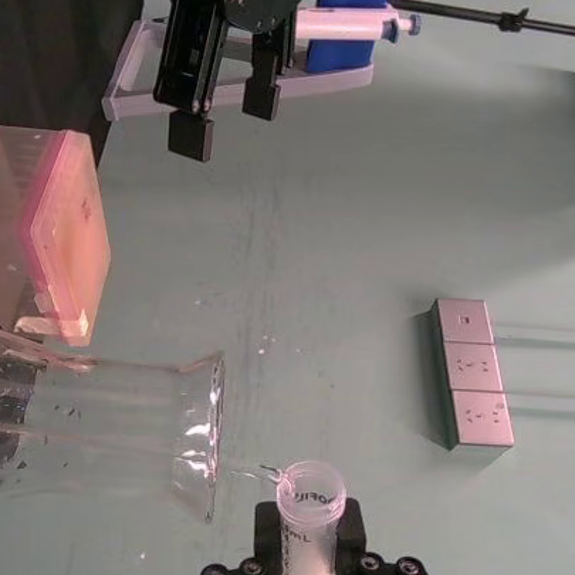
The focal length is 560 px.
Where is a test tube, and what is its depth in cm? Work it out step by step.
Position in the image: (310, 484)
Edge pixels: (281, 545), (335, 545)
Span in the image = 335 - 281 = 54 px
Physical span ≈ 1.4 cm
Distance from the camera = focal length × physical span / span in the image = 560 × 1.4 / 54 = 14.5 cm
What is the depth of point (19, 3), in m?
0.351
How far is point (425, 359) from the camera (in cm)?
91.3
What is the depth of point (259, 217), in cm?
102.6
